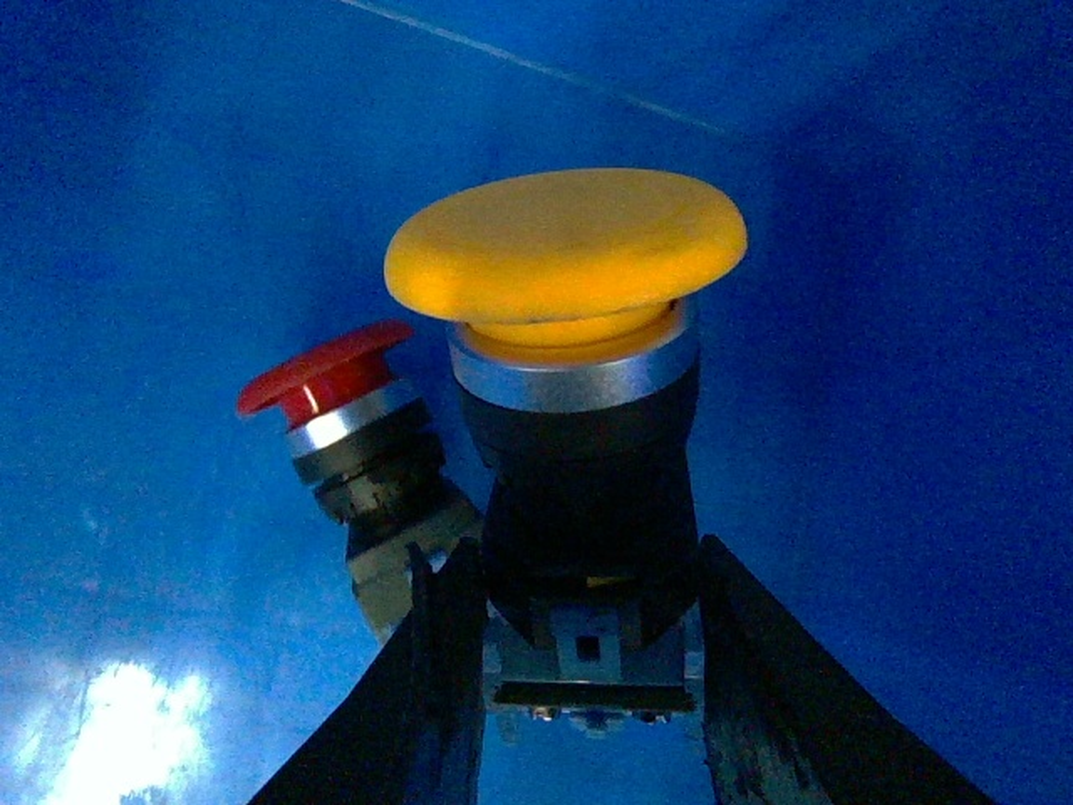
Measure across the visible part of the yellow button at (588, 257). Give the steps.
Actual span ~ 4.0 cm
Edges: (386, 257), (741, 257)
Span in the image = 741 - 386 = 355 px
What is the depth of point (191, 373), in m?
0.17
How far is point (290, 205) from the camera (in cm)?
18.5
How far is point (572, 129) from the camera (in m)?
0.20
